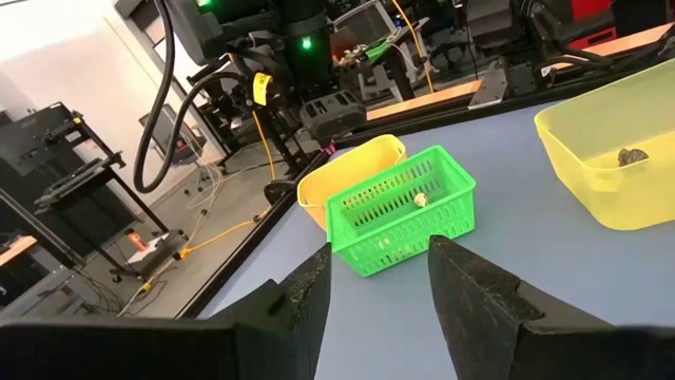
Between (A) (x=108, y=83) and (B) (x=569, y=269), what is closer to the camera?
(B) (x=569, y=269)

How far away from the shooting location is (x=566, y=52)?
0.459m

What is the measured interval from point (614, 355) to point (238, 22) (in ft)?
0.945

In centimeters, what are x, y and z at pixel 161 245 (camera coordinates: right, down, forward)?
(-156.6, 46.0, 298.4)

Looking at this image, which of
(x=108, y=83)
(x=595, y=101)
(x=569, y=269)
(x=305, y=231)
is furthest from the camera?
(x=108, y=83)

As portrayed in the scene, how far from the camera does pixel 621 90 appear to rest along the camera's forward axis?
1.014ft

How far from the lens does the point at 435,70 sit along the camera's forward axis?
301.3 cm

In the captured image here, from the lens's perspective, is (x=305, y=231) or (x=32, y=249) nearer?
(x=305, y=231)

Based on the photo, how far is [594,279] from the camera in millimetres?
240

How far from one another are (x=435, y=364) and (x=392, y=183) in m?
0.213

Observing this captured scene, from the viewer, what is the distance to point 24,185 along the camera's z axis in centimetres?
272.2

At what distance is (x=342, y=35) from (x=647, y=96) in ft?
7.443

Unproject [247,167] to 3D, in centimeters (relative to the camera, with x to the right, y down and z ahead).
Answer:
(-108.3, -30.0, 398.8)

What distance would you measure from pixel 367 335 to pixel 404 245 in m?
0.090

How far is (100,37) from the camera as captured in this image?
346.7 centimetres

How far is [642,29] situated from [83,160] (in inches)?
145.01

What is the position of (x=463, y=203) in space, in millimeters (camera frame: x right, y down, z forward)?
(113, 9, 314)

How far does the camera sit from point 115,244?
10.695 ft

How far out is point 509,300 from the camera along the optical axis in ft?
0.212

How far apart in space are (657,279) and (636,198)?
2.18 inches

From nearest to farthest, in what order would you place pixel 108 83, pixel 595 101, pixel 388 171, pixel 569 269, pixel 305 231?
1. pixel 569 269
2. pixel 595 101
3. pixel 388 171
4. pixel 305 231
5. pixel 108 83

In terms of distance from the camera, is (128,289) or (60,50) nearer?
(128,289)

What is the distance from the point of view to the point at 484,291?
6.9 cm
